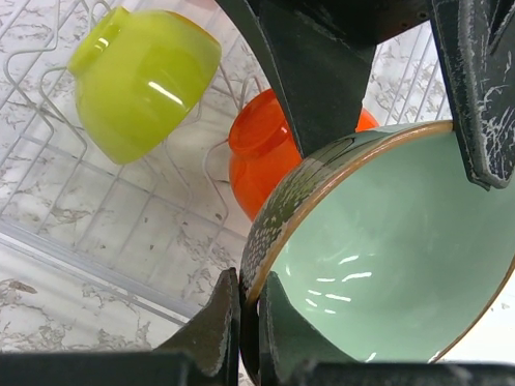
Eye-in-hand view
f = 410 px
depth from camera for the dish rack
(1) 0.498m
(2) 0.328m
2
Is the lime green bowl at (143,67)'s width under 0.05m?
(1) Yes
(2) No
2
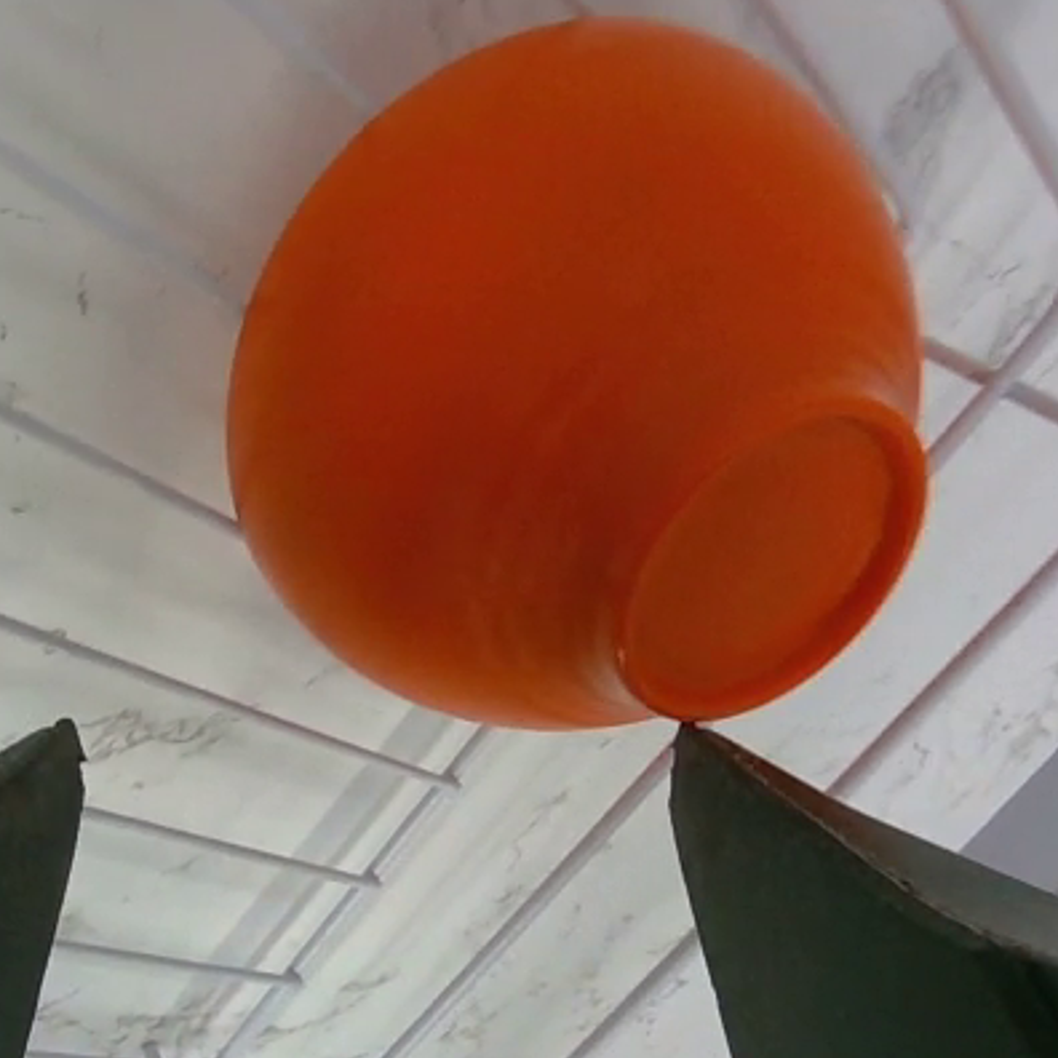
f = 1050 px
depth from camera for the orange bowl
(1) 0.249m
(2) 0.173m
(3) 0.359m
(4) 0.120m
4
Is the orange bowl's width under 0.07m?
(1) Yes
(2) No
2
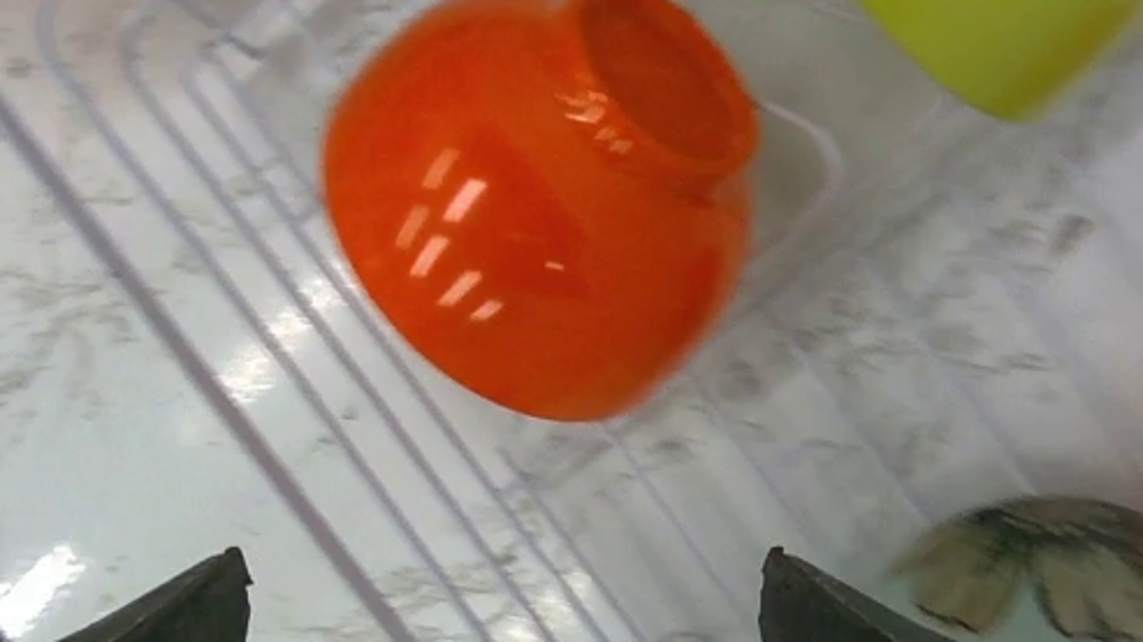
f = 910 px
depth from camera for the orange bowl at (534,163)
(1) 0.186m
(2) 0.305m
1
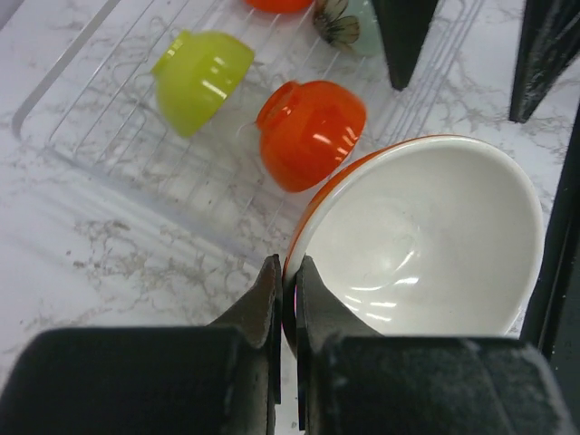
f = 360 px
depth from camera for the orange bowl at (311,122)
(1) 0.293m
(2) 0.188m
1
